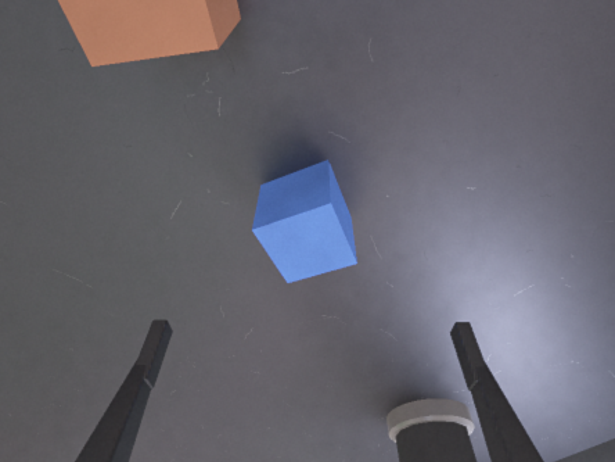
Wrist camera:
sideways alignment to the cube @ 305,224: Left 3 mm.
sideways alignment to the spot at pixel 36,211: Left 149 mm.
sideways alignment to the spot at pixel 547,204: Right 126 mm.
